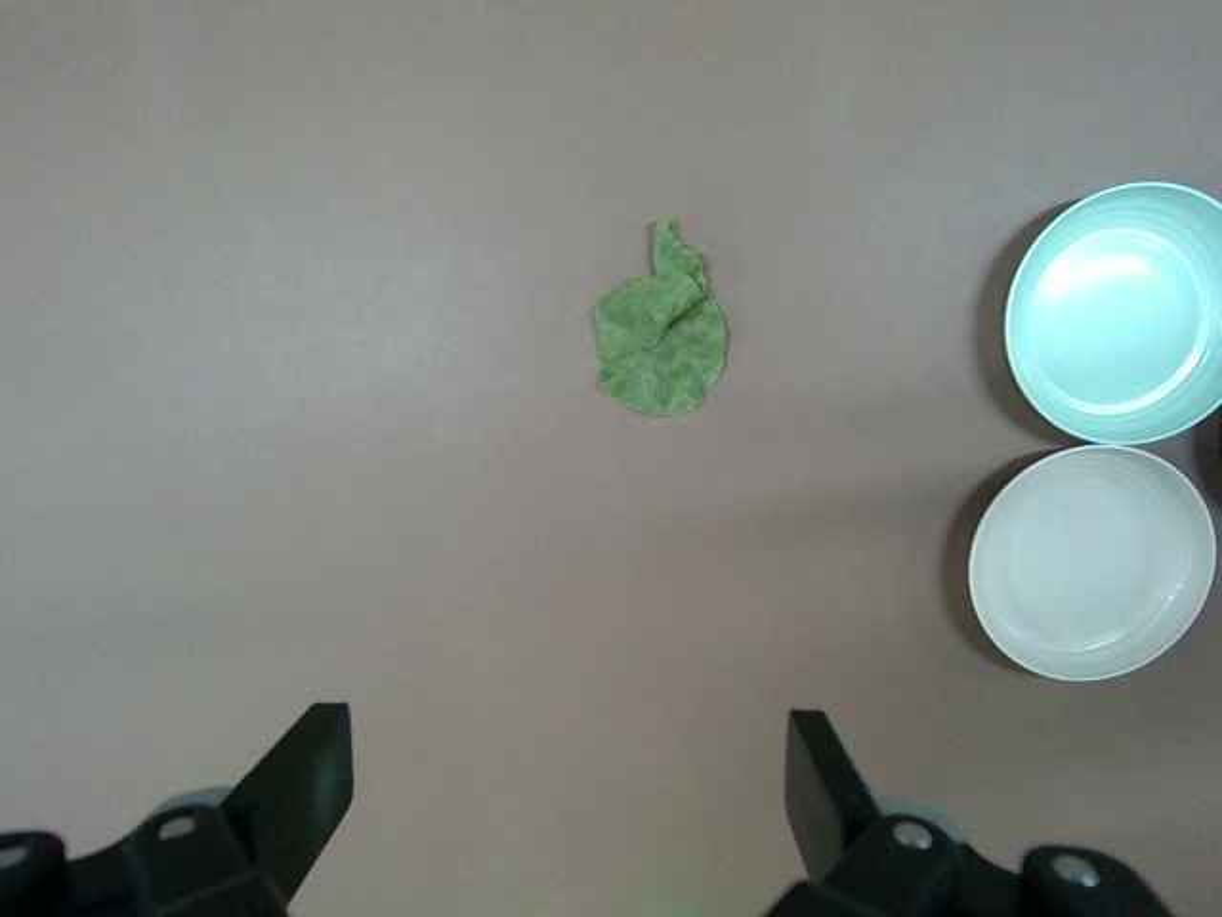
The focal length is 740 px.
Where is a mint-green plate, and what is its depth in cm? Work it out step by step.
Pixel: (1114, 310)
Opposite edges: (1113, 188), (1113, 442)
Span in pixels = 442 - 188 = 254 px
Physical span: about 19.3 cm
Depth = focal length * physical span / span in pixels = 740 * 19.3 / 254 = 56.2 cm
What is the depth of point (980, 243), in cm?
58.0
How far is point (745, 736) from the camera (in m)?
0.646
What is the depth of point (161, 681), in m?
0.645
